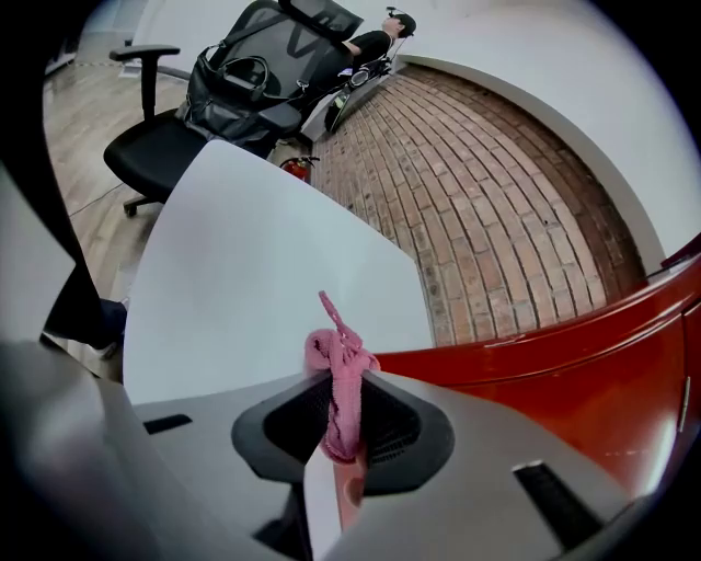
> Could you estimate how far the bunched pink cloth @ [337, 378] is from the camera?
I'd estimate 3.9 inches.
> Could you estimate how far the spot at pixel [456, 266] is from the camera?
I'd estimate 18.0 inches.
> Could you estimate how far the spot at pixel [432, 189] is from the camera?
I'd estimate 21.6 inches.
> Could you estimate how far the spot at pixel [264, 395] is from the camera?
I'd estimate 2.5 inches.
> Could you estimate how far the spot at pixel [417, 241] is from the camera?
I'd estimate 22.2 inches.
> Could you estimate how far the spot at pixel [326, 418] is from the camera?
I'd estimate 3.7 inches.
